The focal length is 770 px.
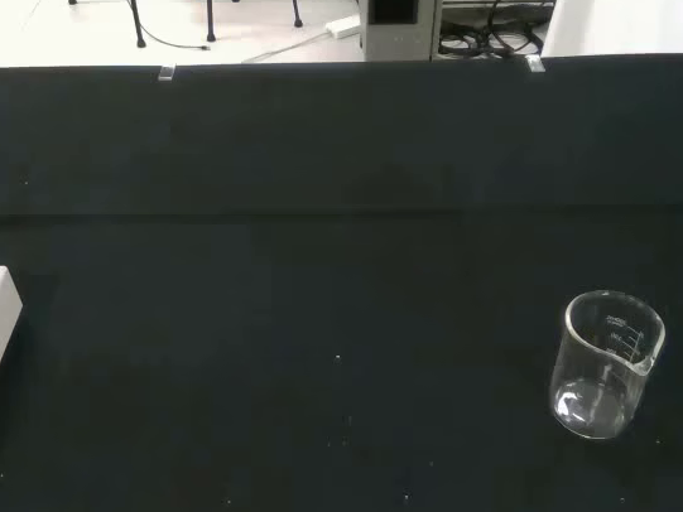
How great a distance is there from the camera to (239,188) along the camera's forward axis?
0.844 m

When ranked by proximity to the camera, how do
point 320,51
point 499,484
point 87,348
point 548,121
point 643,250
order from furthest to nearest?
1. point 320,51
2. point 548,121
3. point 643,250
4. point 87,348
5. point 499,484

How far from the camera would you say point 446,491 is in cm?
56.8

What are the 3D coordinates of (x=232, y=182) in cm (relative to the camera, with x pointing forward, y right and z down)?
(85.2, -12.0, -8.2)

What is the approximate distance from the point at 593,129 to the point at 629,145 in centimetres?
4.8

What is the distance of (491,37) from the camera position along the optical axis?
8.553 feet

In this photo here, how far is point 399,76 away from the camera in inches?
40.82

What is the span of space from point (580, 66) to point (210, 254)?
602mm

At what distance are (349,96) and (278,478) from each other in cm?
56.5

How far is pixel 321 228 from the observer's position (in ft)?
2.600

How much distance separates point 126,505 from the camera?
55.8 centimetres

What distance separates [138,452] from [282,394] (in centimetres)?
12.0

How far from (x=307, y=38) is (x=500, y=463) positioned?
2.280 metres

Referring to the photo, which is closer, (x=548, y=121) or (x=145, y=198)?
(x=145, y=198)

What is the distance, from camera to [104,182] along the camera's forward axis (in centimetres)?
85.0

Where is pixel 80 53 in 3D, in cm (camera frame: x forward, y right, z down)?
(256.4, -86.7, -67.4)

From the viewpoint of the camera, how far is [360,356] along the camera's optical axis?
0.663 meters

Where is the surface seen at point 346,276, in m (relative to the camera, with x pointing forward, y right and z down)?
(0.739, 0.005, 0.020)

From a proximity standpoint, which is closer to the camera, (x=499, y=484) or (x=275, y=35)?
(x=499, y=484)

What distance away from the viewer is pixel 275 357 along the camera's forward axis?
66.1cm

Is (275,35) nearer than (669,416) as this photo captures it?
No

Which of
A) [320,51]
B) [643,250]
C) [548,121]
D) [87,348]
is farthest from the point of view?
[320,51]

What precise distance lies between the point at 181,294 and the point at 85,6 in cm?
244.7
